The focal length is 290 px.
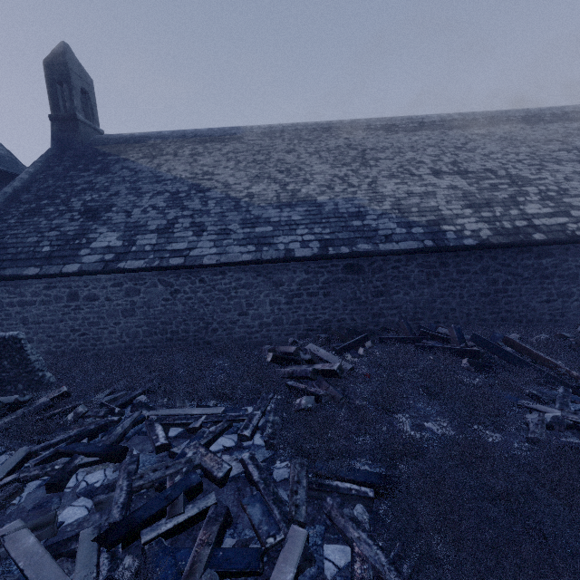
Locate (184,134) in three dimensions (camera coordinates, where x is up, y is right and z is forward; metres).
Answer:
(7.43, -5.05, 13.86)

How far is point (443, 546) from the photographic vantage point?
2543 mm

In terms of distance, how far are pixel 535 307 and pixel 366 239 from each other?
5534 mm

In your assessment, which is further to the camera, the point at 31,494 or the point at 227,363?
the point at 227,363

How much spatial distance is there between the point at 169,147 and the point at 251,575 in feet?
48.0

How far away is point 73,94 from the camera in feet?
43.0

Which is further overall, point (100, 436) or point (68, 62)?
point (68, 62)

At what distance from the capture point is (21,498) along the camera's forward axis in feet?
12.4

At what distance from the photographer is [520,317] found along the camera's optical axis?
29.0 ft

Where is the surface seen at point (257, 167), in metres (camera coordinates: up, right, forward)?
(4.88, -1.28, 11.53)

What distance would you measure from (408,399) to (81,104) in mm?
17922

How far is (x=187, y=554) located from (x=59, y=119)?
1734 cm

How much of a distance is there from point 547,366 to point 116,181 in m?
14.4

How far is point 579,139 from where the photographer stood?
12.3 metres

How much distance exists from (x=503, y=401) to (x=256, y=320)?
6118 mm

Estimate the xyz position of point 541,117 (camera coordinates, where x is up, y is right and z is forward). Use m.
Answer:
(8.24, 12.00, 13.84)

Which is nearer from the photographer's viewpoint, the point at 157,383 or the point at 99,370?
the point at 157,383

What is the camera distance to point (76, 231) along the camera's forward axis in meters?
9.48

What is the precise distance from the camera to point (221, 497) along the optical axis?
3680 millimetres

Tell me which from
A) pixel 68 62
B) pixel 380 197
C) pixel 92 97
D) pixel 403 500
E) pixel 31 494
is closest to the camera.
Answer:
pixel 403 500

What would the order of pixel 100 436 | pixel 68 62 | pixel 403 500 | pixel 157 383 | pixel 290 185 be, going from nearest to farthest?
pixel 403 500
pixel 100 436
pixel 157 383
pixel 290 185
pixel 68 62

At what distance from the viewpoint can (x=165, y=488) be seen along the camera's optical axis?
3.75 metres

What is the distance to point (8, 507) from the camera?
12.0ft
